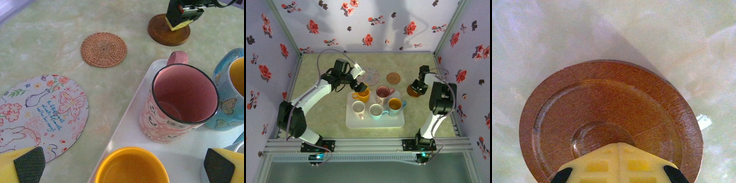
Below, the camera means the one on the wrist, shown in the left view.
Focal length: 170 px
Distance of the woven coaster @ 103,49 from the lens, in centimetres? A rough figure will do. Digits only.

39

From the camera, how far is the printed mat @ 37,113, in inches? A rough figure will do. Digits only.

12

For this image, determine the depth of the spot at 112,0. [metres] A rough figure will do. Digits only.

0.49

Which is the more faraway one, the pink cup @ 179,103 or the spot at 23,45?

spot at 23,45

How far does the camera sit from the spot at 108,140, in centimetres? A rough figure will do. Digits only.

29

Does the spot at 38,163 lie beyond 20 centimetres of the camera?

No

